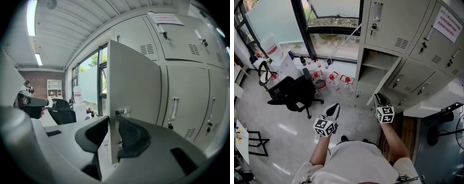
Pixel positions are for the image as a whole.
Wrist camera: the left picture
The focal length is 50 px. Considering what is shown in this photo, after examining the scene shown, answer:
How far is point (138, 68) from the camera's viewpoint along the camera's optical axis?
118mm

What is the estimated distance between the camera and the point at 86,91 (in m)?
2.025

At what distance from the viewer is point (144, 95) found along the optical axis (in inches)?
5.14

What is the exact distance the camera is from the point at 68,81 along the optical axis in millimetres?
2735

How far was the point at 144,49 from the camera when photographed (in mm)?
228

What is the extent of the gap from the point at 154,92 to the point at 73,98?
157.87 inches

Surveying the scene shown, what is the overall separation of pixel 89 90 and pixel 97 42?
1609 millimetres

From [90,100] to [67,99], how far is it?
2.455m

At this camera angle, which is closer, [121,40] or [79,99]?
[121,40]

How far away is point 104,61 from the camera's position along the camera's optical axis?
1.469 metres

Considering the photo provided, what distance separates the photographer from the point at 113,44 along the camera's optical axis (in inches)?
3.84

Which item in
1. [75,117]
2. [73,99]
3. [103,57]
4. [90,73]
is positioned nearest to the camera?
[75,117]

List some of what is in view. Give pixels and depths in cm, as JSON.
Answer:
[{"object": "locker door", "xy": [135, 83], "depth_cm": 11.7}]

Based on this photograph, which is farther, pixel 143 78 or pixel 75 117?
pixel 75 117

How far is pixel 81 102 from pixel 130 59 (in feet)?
5.410

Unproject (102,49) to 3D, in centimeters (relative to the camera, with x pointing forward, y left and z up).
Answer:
(145.8, 38.8, 131.6)

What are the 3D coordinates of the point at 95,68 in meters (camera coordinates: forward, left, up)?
(1.650, 0.624, 0.732)

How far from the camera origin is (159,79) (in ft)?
0.614
